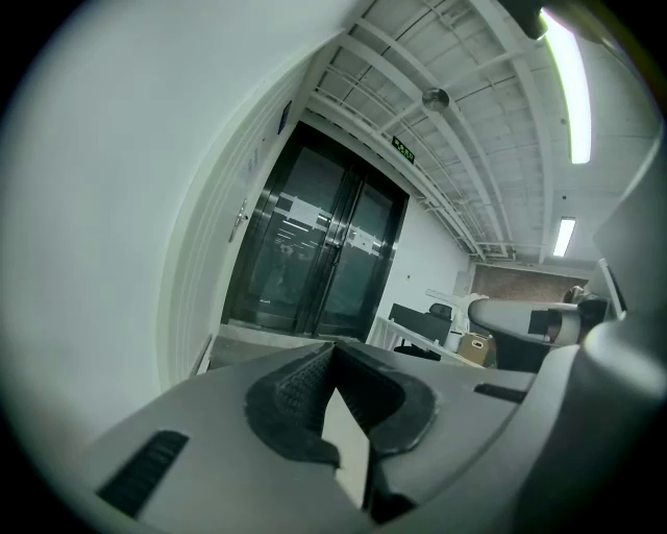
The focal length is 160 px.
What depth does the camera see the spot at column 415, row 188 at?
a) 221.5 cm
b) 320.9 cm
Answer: a
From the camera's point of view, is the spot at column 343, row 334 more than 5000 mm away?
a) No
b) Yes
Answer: a
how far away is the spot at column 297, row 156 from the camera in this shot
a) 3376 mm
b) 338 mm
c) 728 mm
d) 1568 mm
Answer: d
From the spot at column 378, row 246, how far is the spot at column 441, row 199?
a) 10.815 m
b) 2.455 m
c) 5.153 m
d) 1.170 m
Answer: d
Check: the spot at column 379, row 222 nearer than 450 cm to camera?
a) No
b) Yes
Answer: b
